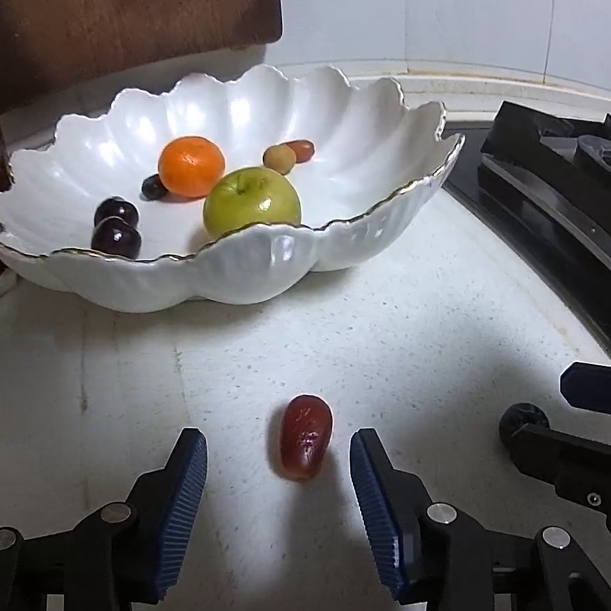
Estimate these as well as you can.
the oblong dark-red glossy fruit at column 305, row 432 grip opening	0.7 inches
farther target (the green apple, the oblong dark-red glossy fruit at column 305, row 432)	the green apple
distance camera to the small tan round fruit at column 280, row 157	10.1 inches
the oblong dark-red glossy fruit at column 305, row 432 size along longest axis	1.2 inches
